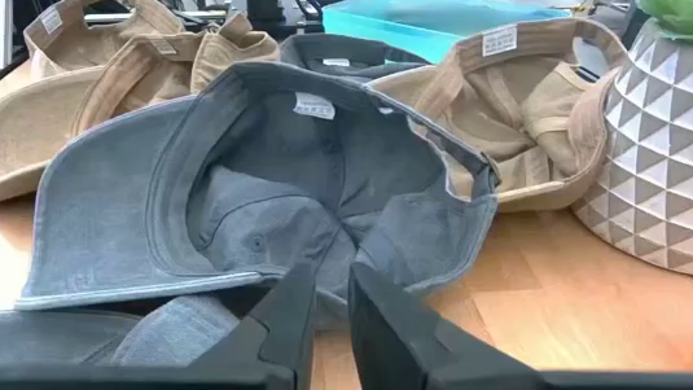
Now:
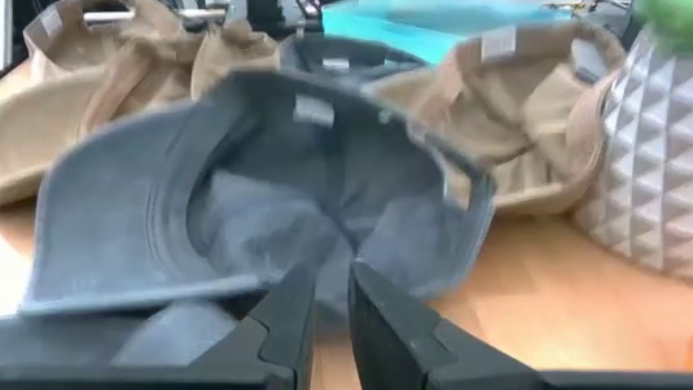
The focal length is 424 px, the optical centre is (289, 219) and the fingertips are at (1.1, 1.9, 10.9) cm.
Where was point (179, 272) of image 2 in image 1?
[178, 269]
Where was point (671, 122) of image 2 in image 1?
[674, 116]
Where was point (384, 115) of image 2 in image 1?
[384, 111]
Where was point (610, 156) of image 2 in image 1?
[613, 151]
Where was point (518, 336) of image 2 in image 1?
[520, 333]
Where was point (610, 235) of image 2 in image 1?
[614, 230]
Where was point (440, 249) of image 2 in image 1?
[442, 245]
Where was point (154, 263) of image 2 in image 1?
[153, 260]
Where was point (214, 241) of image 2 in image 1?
[213, 238]
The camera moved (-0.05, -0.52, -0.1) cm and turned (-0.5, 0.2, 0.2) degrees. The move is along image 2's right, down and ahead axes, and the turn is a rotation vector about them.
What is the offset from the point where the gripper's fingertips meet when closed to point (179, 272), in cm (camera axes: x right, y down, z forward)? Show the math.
Same point in image 1: (178, 269)
Lens distortion: small
With the camera's turn undone = (178, 269) rotated by (0.5, -0.2, -0.2) degrees = (177, 266)
Disparity in y = 266 - 272 = -6 px, too small to triangulate
Estimated depth: about 25.8 cm
Right of the camera = (x - centre x) * depth / focal length = (179 - 289) * 25.8 / 424 = -6.7 cm
Down from the camera = (y - centre y) * depth / focal length = (272 - 219) * 25.8 / 424 = 3.2 cm
From the fingertips = (right, down, depth) - fingertips = (-6.7, 3.2, 25.8) - (1.1, 1.9, 10.9) = (-7.8, 1.3, 14.9) cm
Between the fingers? no
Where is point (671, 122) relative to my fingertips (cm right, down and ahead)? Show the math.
Same point in image 1: (674, 116)
Lens distortion: small, but the point shifts too little to triangulate reliably
Estimated depth: about 23.0 cm
Right of the camera: about 21.0 cm
Down from the camera: about -5.3 cm
From the fingertips = (right, down, depth) - fingertips = (21.0, -5.3, 23.0) - (1.1, 1.9, 10.9) = (19.9, -7.2, 12.1) cm
Between the fingers? no
